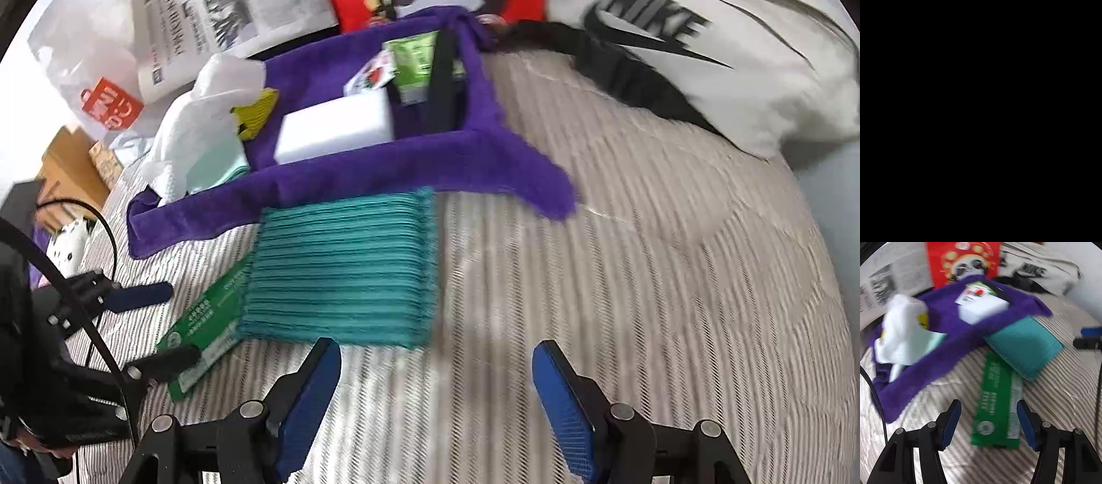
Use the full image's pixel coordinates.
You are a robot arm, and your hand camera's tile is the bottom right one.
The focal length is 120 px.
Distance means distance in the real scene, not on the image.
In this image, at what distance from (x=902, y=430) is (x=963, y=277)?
366 mm

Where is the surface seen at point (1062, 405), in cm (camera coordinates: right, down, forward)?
(10.8, 5.5, 11.9)

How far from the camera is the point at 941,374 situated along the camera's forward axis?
0.145m

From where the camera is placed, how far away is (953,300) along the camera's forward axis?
10.13 inches

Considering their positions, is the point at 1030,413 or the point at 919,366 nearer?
the point at 1030,413

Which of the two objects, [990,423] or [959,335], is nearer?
[990,423]

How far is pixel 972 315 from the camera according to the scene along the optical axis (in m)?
0.180

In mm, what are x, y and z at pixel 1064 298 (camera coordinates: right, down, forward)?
(307, -254, 306)

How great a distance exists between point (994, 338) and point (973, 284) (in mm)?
182

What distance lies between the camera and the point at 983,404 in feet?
0.425

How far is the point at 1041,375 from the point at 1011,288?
0.219m

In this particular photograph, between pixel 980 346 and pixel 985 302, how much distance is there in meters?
0.087

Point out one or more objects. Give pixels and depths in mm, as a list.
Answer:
- white sponge block [983, 310]: 171 mm
- purple cloth [956, 346]: 141 mm
- green packet [996, 407]: 126 mm
- teal ribbed cloth [1025, 348]: 154 mm

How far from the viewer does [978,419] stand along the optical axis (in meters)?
0.120

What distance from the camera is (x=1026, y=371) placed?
13.6 centimetres

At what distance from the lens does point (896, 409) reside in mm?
116

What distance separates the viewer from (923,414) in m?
0.126

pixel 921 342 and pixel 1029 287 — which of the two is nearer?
pixel 921 342
